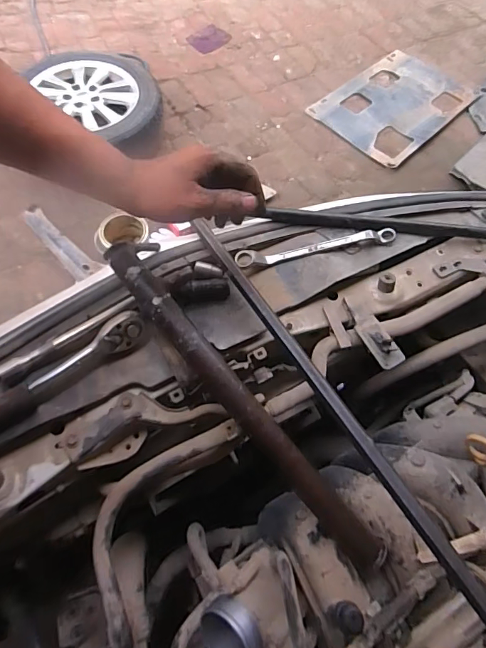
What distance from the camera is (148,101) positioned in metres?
1.590

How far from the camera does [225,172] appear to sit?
429 mm

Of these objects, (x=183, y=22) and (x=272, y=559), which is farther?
(x=183, y=22)

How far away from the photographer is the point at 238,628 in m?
0.473

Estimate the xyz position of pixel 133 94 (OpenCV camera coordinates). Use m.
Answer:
(-0.422, -0.885, 1.616)

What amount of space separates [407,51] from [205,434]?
2349 mm

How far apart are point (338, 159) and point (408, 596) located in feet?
5.432

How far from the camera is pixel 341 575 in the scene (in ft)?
1.577

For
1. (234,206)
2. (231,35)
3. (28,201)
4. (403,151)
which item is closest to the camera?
(234,206)

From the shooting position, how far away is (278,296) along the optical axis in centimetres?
59.3

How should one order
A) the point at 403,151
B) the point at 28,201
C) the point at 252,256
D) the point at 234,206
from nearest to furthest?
the point at 234,206
the point at 252,256
the point at 28,201
the point at 403,151

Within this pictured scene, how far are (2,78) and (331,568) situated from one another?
544 mm

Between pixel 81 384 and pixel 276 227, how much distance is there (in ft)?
1.066

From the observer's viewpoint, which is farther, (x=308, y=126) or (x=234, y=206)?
(x=308, y=126)

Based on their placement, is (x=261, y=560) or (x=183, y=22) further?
(x=183, y=22)

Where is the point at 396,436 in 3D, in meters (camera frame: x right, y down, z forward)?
(0.190, 0.134, 0.587)

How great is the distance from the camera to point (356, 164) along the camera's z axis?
178.4 centimetres

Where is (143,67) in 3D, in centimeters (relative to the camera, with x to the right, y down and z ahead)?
(-39.4, -101.7, 164.8)

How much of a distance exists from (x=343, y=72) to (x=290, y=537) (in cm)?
214.6

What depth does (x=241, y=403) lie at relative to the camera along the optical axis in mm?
491

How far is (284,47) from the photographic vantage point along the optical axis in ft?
6.862

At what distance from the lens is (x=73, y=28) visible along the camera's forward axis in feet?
6.763

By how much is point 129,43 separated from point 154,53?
0.150m
